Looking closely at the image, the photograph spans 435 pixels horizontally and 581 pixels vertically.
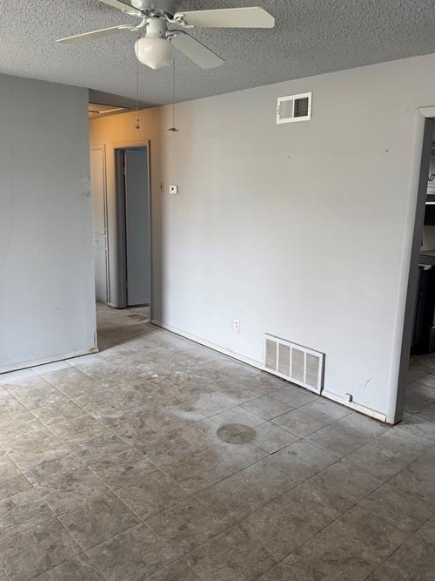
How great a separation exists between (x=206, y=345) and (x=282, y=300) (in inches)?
47.1

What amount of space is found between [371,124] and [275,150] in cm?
89

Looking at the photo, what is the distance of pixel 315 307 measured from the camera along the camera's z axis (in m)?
3.60

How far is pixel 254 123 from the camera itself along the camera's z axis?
12.8 ft

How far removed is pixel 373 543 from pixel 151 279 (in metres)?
3.84

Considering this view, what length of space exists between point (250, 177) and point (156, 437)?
2.30m

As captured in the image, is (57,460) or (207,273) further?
(207,273)

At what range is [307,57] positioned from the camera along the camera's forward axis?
114 inches

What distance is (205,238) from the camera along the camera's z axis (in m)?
4.58

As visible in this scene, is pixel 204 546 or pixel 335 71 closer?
pixel 204 546

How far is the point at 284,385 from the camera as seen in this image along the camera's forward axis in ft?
12.6

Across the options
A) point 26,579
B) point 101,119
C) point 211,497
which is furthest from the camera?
point 101,119

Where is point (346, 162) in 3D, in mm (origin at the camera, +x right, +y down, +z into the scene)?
(921, -912, 3230)

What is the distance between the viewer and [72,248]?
13.8ft

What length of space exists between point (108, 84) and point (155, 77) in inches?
21.9

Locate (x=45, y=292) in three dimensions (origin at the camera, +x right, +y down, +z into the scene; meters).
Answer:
(-1.53, 0.01, 4.12)

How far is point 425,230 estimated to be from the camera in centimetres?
507

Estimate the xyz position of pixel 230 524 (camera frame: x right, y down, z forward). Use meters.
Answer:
(0.07, 1.13, 2.23)

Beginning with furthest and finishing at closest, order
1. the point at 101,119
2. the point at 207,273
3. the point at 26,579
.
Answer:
the point at 101,119 > the point at 207,273 > the point at 26,579

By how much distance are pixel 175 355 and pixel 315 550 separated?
260 cm

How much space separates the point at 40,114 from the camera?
384 cm

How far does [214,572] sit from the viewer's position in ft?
6.41

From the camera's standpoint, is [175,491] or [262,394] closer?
[175,491]
